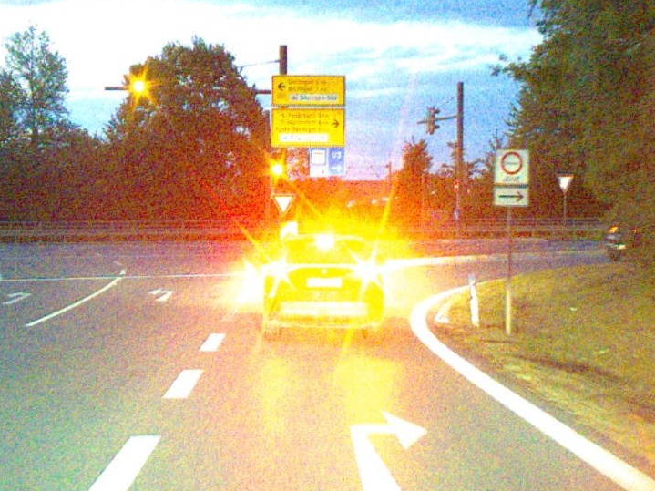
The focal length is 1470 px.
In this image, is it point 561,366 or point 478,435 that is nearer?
point 478,435

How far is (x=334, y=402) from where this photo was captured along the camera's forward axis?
14.8 meters

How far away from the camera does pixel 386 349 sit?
2198cm

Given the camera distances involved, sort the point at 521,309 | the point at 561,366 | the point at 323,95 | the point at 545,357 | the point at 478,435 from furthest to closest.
the point at 323,95 → the point at 521,309 → the point at 545,357 → the point at 561,366 → the point at 478,435

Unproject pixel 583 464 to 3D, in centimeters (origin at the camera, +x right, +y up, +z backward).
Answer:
(189, -154, -1090)

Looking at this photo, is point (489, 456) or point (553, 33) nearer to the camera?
point (489, 456)

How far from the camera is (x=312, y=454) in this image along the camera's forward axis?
11.1 metres

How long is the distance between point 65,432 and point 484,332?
565 inches

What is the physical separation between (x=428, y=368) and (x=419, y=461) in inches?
309

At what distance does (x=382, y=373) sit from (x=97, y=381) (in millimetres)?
3461

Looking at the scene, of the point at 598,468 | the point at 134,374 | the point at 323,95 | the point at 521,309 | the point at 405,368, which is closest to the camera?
the point at 598,468

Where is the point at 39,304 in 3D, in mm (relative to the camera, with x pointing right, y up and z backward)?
(-6697, -1309, -34022)

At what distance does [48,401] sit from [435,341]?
32.1 feet

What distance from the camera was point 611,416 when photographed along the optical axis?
46.0 ft

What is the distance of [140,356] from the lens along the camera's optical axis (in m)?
20.4

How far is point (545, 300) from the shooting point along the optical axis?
34.8m

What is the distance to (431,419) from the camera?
13520 mm

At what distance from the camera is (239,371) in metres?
17.9

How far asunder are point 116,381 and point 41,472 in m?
6.62

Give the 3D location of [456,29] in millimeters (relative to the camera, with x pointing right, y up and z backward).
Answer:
(2230, 3545, -25456)

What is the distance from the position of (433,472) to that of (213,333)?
1428cm

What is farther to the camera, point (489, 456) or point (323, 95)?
point (323, 95)

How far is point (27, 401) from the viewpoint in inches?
588
